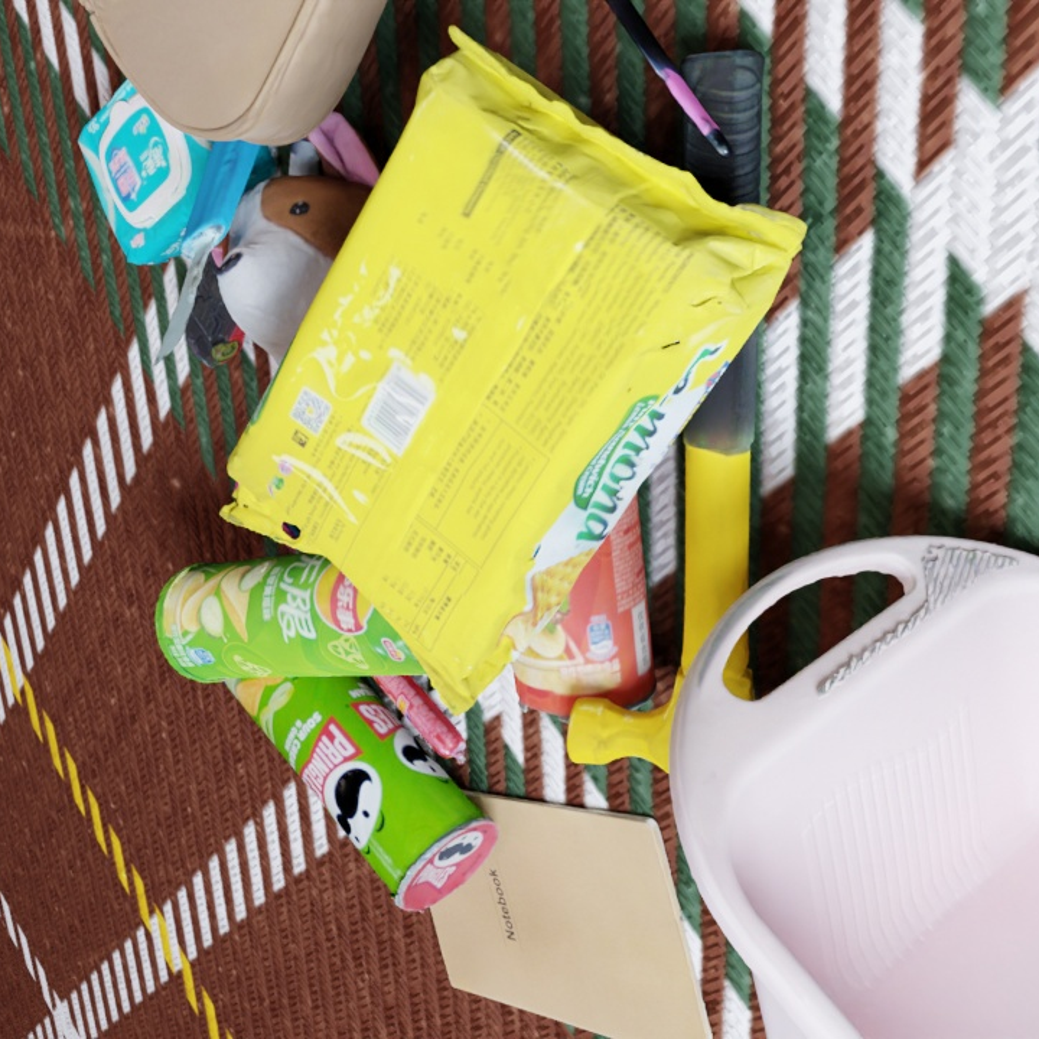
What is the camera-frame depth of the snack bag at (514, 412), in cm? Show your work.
Edges: (692, 173), (418, 664)
Physical span across the view ≈ 22.6 cm
Apparent span = √((692 − 418)² + (664 − 173)²) = 562 px
Focal length ≈ 1320 px
Distance from the camera = focal length × physical span ÷ apparent span = 1320 × 22.6 ÷ 562 = 53.1 cm
